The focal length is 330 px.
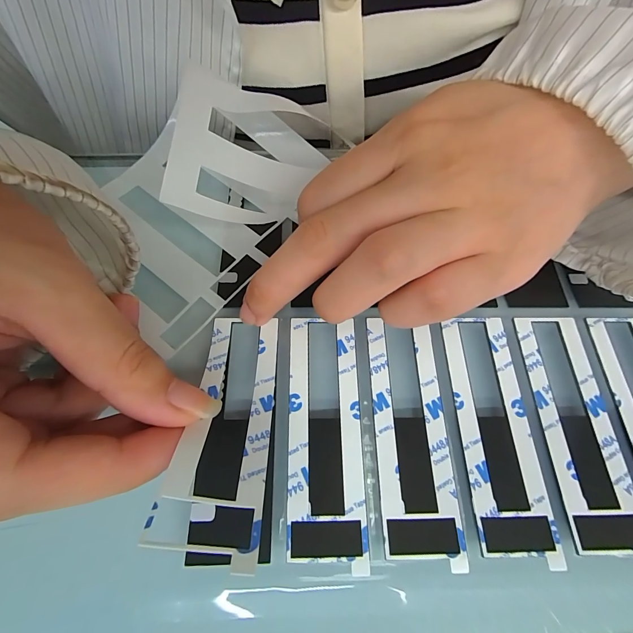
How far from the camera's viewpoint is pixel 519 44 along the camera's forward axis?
4.77 inches

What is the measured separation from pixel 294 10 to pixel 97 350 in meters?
0.19

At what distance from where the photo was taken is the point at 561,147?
112mm

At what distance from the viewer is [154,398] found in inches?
3.87

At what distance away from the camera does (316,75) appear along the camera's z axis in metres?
0.18

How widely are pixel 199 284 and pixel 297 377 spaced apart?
0.204 feet

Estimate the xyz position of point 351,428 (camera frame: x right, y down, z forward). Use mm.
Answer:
(13, 43, 125)

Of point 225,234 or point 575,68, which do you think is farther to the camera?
point 225,234

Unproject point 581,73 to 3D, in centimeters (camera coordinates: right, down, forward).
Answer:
(8.7, -7.9, 10.7)

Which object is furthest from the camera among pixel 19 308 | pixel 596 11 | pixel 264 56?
pixel 264 56

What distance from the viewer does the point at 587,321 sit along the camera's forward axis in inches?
5.77

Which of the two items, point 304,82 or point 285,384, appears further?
point 304,82

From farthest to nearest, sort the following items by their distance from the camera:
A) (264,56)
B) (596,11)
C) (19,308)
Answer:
(264,56) → (596,11) → (19,308)

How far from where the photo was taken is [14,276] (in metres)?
0.08

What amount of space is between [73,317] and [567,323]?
0.19 metres

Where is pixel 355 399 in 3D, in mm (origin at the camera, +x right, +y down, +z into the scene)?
(16, 33, 130)

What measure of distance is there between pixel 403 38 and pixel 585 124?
4.49 inches

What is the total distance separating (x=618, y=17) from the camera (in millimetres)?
103

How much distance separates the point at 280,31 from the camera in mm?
172

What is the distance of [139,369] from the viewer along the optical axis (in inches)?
3.82

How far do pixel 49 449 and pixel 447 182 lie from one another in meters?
0.13
